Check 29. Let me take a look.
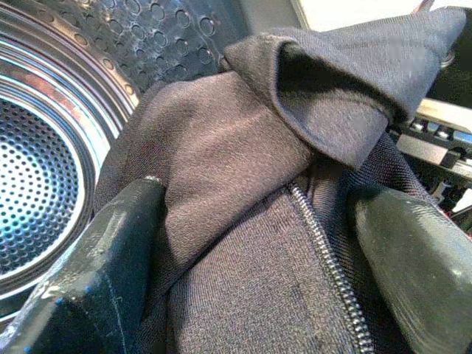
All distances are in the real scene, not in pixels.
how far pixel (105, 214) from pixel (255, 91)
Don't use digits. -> two inches
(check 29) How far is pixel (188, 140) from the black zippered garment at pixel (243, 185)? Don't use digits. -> one inch
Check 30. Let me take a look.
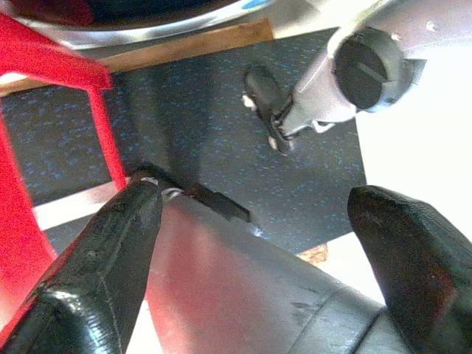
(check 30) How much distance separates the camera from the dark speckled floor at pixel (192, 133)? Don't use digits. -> twenty-five inches
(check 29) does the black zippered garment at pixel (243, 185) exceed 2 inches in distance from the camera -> yes
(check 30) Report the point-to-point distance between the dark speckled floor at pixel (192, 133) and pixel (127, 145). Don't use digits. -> five inches
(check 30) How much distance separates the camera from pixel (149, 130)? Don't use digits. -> twenty-five inches
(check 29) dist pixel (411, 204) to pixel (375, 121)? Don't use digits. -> one inch
